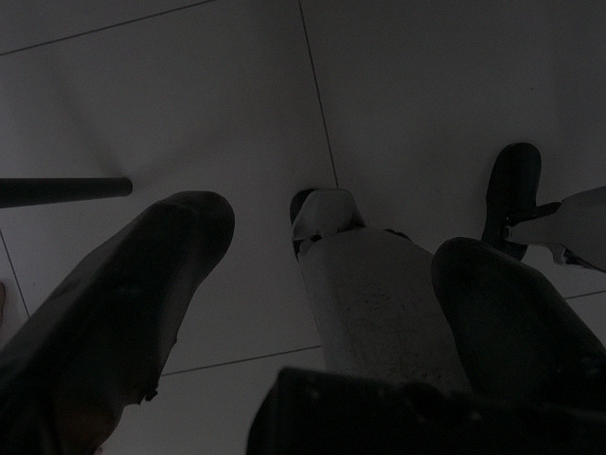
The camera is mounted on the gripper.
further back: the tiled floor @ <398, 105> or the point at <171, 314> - the tiled floor @ <398, 105>
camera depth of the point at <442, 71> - 556 mm
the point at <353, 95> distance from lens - 564 mm
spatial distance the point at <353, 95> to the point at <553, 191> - 330 mm
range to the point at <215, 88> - 567 mm
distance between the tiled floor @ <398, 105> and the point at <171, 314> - 551 mm
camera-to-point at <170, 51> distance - 558 mm
